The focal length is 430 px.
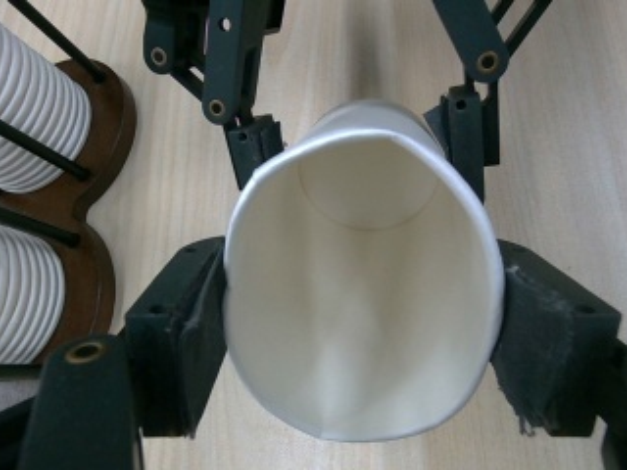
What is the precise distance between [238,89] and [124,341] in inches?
3.01

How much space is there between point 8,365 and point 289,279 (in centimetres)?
13.7

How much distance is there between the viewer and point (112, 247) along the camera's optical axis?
0.725ft

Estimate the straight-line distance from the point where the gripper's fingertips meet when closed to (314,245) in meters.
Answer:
0.030

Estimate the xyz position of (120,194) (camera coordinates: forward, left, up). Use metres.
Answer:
(0.231, 0.105, 0.022)

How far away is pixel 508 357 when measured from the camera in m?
0.082

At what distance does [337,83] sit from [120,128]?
0.121m

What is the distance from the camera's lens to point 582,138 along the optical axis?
0.169 metres

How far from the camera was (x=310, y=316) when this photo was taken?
11.1 centimetres

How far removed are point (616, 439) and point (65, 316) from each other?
0.216 m

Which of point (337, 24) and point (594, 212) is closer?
point (594, 212)

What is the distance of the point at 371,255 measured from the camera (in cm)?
14.8

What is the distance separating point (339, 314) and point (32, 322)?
0.153 m

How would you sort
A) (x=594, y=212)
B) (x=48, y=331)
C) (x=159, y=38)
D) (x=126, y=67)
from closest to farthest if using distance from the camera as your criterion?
(x=159, y=38) → (x=594, y=212) → (x=48, y=331) → (x=126, y=67)

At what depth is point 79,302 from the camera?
20.3cm

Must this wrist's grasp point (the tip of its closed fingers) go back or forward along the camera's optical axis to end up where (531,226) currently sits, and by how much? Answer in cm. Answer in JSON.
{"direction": "forward", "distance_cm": 5.2}

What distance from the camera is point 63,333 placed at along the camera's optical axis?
199 mm

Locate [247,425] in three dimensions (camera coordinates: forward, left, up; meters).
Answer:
(0.174, 0.027, -0.079)

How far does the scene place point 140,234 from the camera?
8.61 inches

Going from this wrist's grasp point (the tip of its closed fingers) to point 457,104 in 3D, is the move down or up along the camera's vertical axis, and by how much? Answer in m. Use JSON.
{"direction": "up", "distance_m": 0.038}

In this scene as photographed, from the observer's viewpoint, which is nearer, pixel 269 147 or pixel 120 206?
pixel 269 147

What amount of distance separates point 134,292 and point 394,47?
17.7cm

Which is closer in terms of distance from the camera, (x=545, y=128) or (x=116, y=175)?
(x=545, y=128)

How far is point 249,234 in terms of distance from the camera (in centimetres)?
9.3

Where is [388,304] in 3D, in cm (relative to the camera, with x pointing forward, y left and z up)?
(12.0, -2.1, -2.0)

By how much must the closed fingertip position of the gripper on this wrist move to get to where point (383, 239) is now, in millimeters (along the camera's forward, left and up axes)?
(43, -15, 5)

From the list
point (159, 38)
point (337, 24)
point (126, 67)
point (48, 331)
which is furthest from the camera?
point (126, 67)
